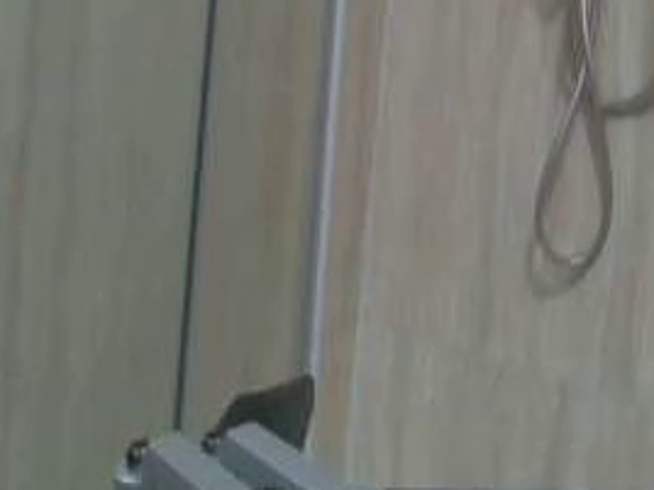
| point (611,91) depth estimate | 45 in |
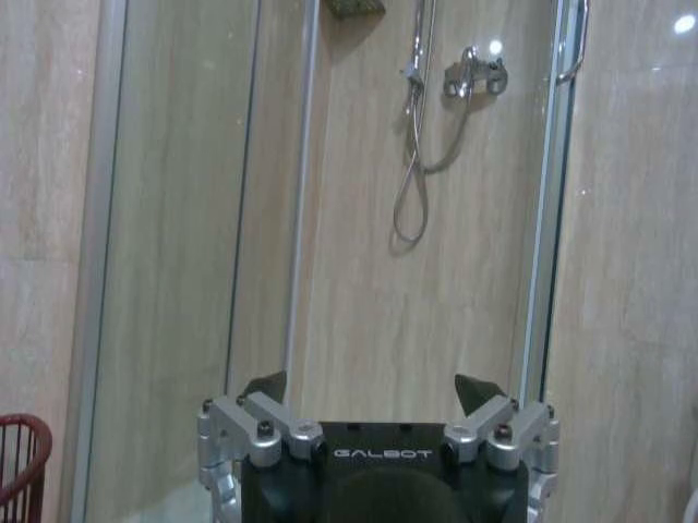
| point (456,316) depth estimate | 45 in |
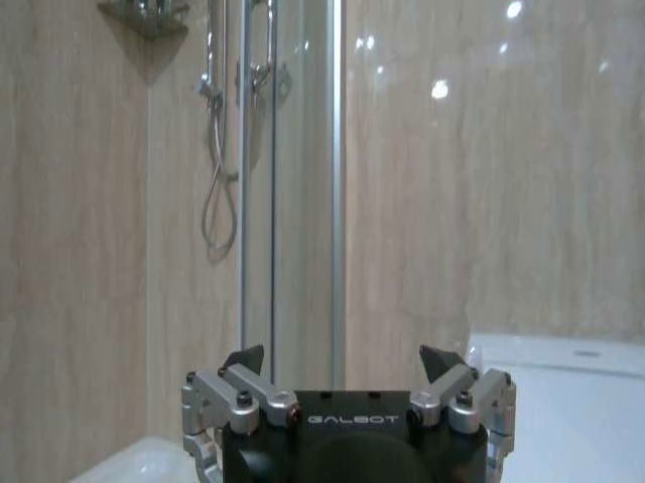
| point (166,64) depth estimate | 48 in |
